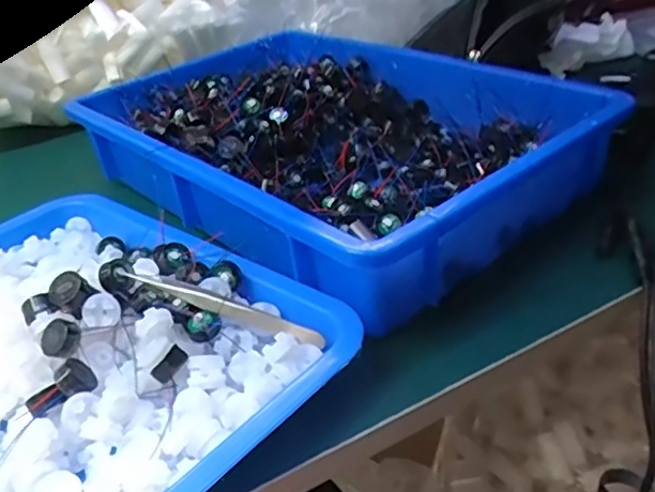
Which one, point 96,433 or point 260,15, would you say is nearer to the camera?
point 96,433

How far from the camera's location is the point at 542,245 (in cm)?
43.7

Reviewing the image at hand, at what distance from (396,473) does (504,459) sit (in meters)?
0.11

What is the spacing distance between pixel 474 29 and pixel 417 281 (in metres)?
0.37

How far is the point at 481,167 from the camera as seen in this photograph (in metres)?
0.47

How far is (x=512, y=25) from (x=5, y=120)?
541mm

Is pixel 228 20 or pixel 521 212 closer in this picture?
pixel 521 212

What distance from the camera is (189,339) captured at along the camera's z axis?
378mm

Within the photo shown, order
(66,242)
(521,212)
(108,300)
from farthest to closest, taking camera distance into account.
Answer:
(66,242) → (521,212) → (108,300)

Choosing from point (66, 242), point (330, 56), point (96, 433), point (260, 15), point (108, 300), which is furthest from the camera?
point (260, 15)

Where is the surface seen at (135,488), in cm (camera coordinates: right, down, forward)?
(-8.8, 11.1, 29.5)

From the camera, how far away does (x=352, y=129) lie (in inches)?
23.03

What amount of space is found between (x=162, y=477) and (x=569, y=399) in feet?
1.51

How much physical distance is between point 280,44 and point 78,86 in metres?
0.23

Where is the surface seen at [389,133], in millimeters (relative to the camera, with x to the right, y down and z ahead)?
(55, -101, 575)

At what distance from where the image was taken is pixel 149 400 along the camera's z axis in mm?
342

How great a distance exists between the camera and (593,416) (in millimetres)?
589

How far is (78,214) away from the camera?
52.3 cm

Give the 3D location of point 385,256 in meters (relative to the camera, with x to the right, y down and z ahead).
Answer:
(0.031, 0.005, 0.342)

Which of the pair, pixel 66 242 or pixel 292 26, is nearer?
pixel 66 242

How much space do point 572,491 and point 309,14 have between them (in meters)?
0.55

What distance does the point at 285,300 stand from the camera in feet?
1.28

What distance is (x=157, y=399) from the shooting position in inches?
13.54
